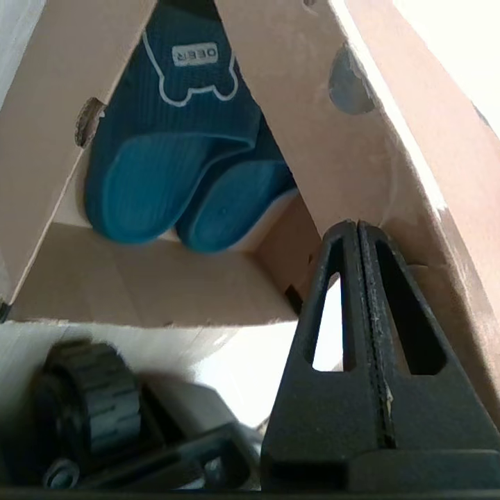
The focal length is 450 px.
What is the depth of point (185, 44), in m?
0.316
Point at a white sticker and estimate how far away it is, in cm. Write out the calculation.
Pixel: (197, 54)
Edges: (172, 57), (217, 52)
Span in the image = √((217 − 172)² + (57 − 52)²) = 45 px
Actual span ≈ 3.3 cm
Distance = focal length × actual span / span in the image = 450 × 3.3 / 45 = 33.0 cm
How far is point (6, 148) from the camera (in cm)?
28.8
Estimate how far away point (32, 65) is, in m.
0.277
